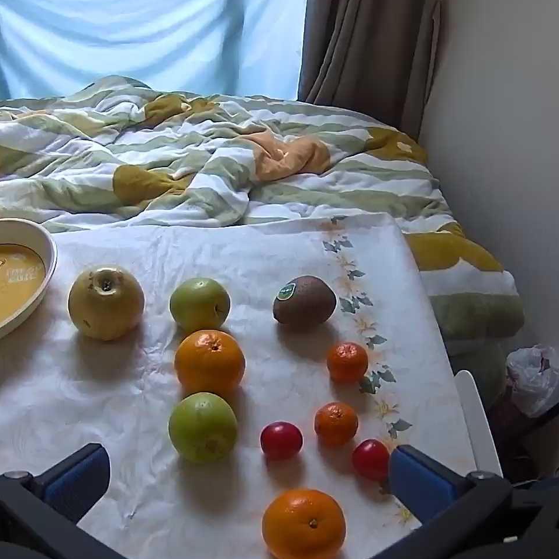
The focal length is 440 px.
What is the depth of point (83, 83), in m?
1.330
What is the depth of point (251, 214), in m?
0.850
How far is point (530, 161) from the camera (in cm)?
76.2
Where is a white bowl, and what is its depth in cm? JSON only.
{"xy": [29, 234], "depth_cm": 44.9}
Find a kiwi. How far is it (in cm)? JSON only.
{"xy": [305, 300], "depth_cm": 39.6}
